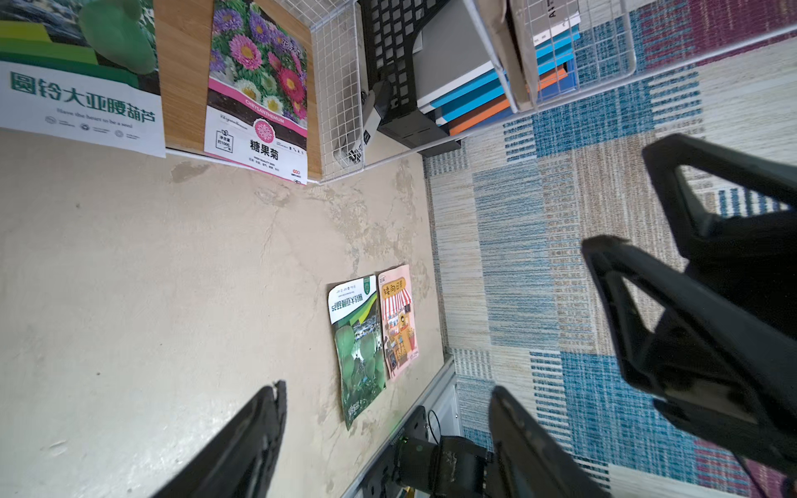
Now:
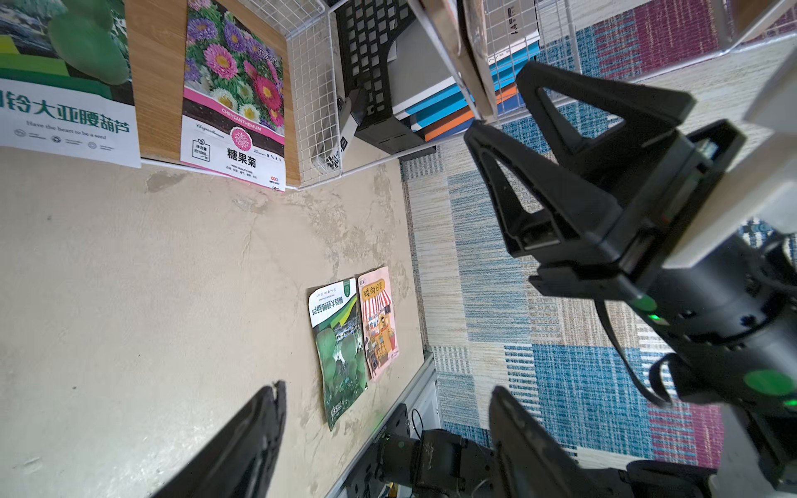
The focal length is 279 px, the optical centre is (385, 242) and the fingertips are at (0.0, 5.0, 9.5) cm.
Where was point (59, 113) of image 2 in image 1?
[88, 101]
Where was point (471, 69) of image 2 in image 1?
[510, 46]
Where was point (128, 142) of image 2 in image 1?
[154, 132]
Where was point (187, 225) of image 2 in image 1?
[209, 216]
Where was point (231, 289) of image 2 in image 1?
[251, 282]
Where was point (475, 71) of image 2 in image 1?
[514, 47]
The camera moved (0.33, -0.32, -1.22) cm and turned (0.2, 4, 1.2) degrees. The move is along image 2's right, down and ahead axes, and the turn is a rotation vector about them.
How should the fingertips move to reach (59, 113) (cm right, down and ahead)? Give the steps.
Match in image 1: (88, 101)
Lens distortion: small
With the camera's turn undone = (88, 101) rotated by (-0.2, -4, -1.2) degrees = (40, 98)
Parallax in x = 40 - 59 = -19 px
Pixels from centre = 40 - 385 = -345 px
Depth = (focal length * move right - pixels from centre * move ahead) / parallax = (279 * 0.33 - (-345) * (-1.22)) / (-19) = (92.07 - 420.9) / (-19) = -328.83 / (-19) = 17.3 cm
Right of the camera: about -20.4 cm
Down from the camera: about -7.5 cm
From the fingertips = (right, down, depth) - fingertips = (-20.4, -7.5, 17.3) - (0.0, 5.0, 9.5) = (-20.4, -12.5, 7.8) cm
Between the fingers? no
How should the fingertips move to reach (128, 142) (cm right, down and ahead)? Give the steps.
Match in image 1: (154, 132)
Lens distortion: small
With the camera's turn undone = (154, 132) rotated by (-0.2, -4, -1.2) degrees = (117, 131)
Parallax in x = 117 - 128 = -11 px
Pixels from centre = 117 - 385 = -268 px
Depth = (focal length * move right - pixels from centre * move ahead) / parallax = (279 * 0.33 - (-268) * (-1.22)) / (-11) = (92.07 - 326.96) / (-11) = -234.89 / (-11) = 21.4 cm
Right of the camera: about -19.8 cm
Down from the camera: about -7.2 cm
From the fingertips = (right, down, depth) - fingertips = (-19.8, -7.2, 21.4) - (0.0, 5.0, 9.5) = (-19.8, -12.2, 11.9) cm
Between the fingers? no
